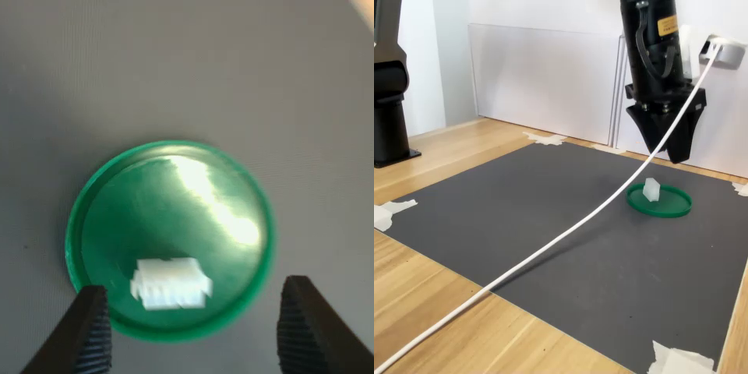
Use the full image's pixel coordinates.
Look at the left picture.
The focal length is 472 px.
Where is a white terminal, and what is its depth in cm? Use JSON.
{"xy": [170, 285], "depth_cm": 19.7}
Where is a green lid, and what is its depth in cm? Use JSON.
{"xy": [178, 188], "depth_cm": 20.0}
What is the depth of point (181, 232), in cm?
20.4
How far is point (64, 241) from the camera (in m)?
0.20
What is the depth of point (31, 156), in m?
0.19
